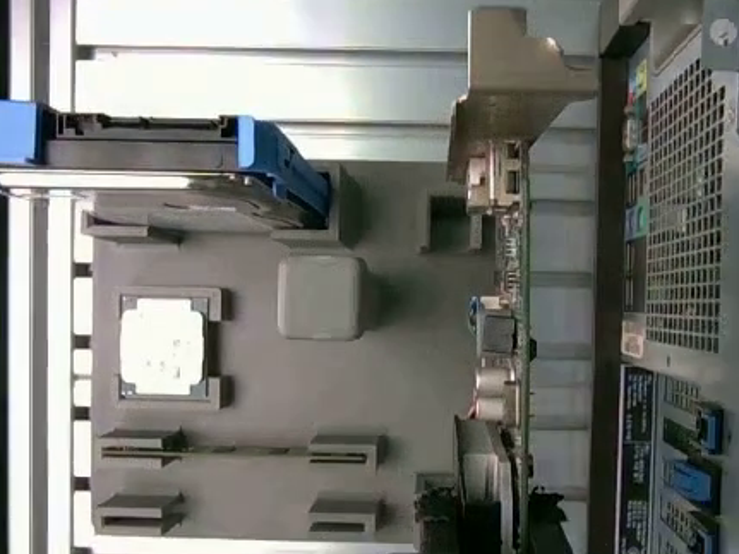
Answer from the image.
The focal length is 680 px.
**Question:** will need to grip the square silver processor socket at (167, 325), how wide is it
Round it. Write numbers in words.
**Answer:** Five centimetres.

